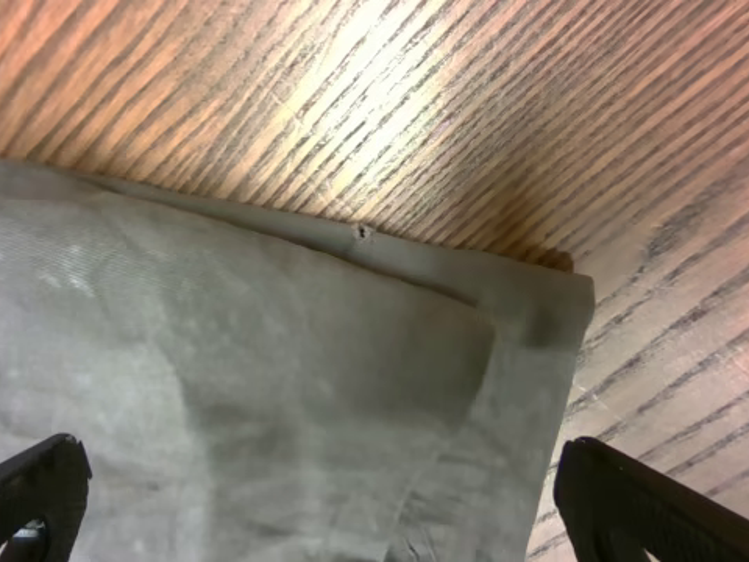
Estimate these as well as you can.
Fingertips: closer than 7 centimeters to the grey cloth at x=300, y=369? (Y/N)
Answer:
Y
